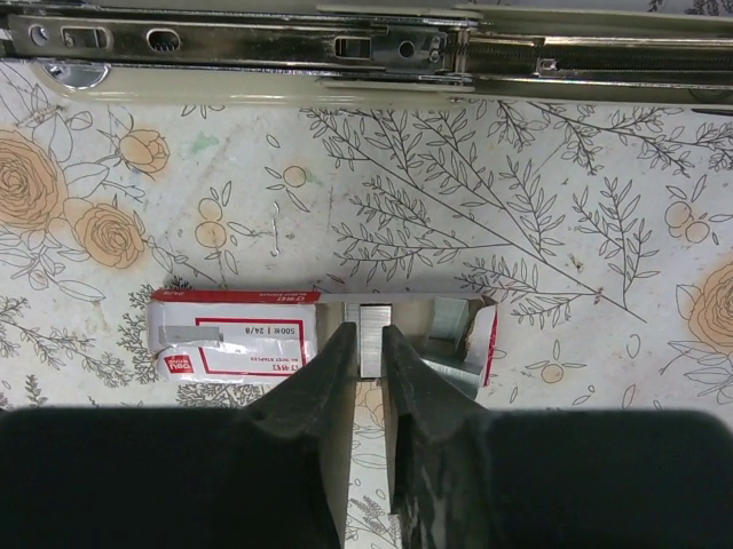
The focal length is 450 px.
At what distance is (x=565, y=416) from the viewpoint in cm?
3.4

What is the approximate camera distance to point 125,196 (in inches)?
6.85

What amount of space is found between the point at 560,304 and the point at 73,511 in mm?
175

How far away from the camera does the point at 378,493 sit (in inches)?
8.58

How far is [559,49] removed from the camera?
0.402 ft

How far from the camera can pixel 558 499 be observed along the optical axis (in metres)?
0.03

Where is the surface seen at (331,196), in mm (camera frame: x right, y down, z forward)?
(-15, -31, 168)

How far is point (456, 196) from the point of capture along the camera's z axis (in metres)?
0.17

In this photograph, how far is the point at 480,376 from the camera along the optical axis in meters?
0.16

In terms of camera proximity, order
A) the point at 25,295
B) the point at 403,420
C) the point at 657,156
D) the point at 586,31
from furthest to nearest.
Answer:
the point at 25,295 > the point at 657,156 > the point at 586,31 > the point at 403,420

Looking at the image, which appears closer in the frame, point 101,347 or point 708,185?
point 708,185

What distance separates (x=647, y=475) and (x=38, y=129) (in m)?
0.21

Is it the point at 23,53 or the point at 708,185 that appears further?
the point at 708,185

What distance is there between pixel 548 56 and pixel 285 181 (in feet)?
0.31

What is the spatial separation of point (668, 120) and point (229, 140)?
0.15 meters

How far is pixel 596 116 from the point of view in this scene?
0.15 meters

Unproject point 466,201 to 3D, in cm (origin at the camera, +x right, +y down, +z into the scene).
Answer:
(3.5, -2.9, 16.5)

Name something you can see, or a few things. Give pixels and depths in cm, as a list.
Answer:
- red-and-white box [230,343]: 17.6 cm
